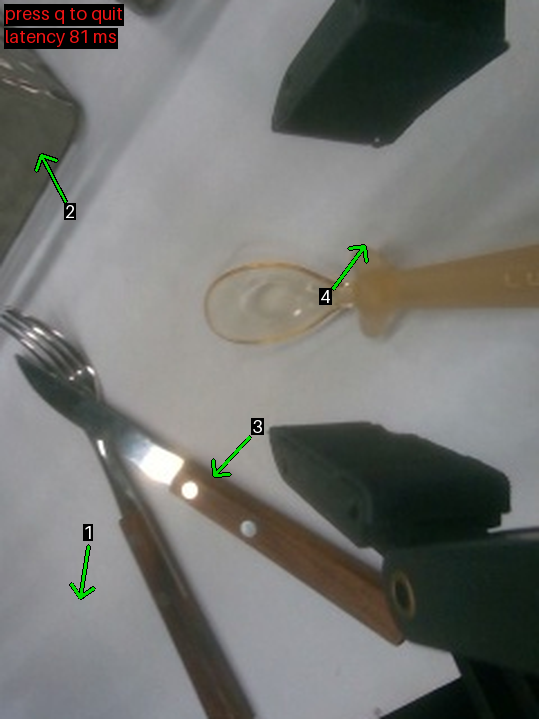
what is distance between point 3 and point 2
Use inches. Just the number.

5.8

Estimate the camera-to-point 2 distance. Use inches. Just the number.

7.7

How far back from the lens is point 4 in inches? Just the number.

5.8

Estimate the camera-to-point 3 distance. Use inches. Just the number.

7.7

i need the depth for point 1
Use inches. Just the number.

9.9

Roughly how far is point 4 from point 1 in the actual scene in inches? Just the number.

8.7

